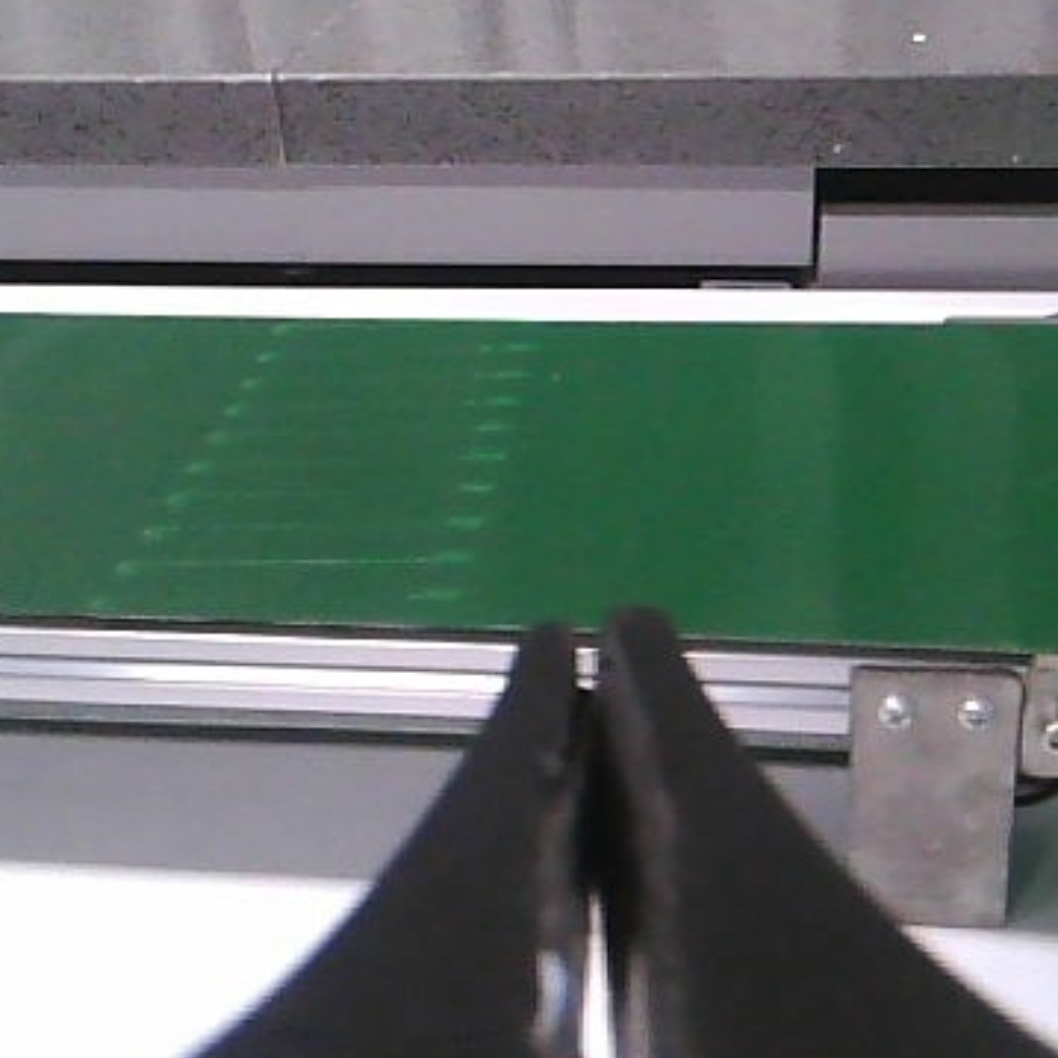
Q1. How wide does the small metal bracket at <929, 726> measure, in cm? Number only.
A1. 3.2

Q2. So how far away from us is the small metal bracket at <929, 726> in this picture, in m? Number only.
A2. 0.292

